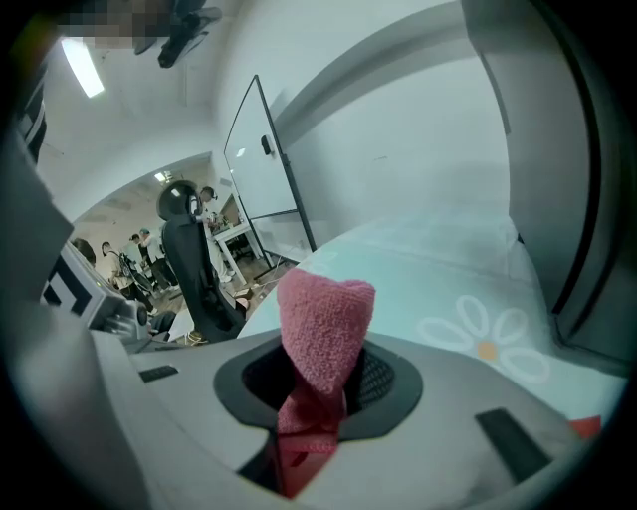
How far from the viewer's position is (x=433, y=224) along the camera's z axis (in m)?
0.35

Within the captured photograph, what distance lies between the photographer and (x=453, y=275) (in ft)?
0.61

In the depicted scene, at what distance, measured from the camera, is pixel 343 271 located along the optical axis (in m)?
0.30

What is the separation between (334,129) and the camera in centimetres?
70.0

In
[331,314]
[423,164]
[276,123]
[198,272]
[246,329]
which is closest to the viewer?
[331,314]

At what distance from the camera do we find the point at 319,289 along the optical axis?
67 millimetres

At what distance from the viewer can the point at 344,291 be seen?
0.218ft

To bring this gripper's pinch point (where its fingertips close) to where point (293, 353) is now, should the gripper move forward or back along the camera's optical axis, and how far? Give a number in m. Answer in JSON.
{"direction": "back", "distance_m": 0.041}

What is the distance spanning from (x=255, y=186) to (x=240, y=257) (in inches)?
88.00

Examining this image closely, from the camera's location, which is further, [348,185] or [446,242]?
[348,185]

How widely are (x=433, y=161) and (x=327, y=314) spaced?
2.364 feet

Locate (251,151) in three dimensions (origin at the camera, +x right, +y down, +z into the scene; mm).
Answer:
(-492, -724, 895)

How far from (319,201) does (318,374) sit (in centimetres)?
111.1

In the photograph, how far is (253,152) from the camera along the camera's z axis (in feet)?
2.90

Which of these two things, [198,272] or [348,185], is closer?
[198,272]

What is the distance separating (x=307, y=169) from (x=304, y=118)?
14.02 inches

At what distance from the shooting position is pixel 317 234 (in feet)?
4.29

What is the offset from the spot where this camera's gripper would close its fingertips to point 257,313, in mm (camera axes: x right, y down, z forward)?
(-110, 57, 149)

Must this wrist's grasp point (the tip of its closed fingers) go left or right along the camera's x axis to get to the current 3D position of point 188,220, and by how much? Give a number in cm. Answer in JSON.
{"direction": "left", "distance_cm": 53.8}

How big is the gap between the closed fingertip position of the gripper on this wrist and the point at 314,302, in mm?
52

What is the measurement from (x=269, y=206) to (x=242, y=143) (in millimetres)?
560

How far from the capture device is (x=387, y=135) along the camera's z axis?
0.54 metres

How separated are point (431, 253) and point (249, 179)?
1.36 m

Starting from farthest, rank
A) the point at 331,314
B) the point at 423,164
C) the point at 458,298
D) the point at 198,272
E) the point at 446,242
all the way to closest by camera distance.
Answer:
1. the point at 198,272
2. the point at 423,164
3. the point at 446,242
4. the point at 458,298
5. the point at 331,314

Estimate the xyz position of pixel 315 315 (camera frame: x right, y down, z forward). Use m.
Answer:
(-0.002, 0.027, 0.064)

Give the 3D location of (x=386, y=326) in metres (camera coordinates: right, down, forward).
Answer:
(0.080, 0.087, 0.163)
